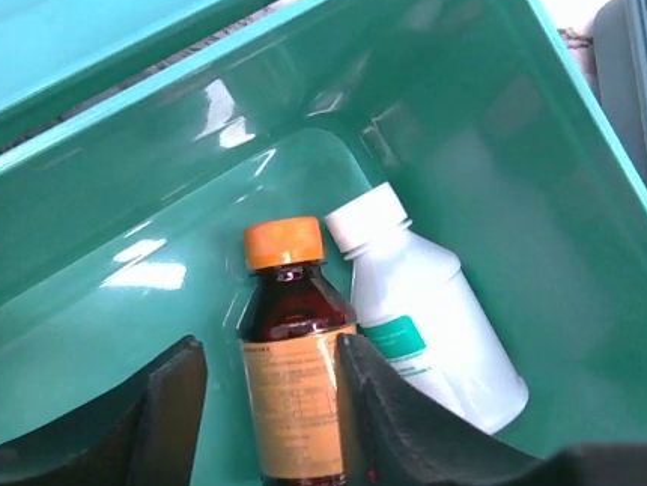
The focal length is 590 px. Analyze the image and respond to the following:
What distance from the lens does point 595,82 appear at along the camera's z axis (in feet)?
0.959

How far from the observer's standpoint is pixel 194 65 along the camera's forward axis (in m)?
0.116

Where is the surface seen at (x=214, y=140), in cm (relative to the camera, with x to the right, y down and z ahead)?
(-3.5, -3.2, 18.6)

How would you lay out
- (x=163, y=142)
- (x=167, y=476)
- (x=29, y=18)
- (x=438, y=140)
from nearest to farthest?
(x=167, y=476), (x=29, y=18), (x=163, y=142), (x=438, y=140)

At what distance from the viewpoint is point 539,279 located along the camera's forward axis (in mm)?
190

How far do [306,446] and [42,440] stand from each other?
0.418 feet

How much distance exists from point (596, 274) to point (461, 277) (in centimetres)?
6.0

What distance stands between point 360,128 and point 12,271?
13.8 centimetres

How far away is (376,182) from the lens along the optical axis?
0.818 feet

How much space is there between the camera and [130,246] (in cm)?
22.6

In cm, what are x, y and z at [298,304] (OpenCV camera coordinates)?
(-0.9, 2.1, 20.2)

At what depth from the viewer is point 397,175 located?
0.765 ft

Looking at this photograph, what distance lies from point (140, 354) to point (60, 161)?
121 mm

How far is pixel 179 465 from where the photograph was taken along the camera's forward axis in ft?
0.354

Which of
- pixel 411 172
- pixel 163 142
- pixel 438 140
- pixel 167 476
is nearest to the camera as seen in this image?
pixel 167 476

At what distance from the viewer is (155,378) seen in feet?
0.348

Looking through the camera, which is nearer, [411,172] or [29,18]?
[29,18]

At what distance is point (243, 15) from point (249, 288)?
0.410 ft

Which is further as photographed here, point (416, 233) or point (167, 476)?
point (416, 233)

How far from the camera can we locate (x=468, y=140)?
18.5 centimetres

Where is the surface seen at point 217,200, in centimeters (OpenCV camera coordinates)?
(-4.3, -1.7, 23.8)

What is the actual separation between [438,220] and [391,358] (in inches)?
2.16

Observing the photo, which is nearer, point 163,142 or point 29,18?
point 29,18
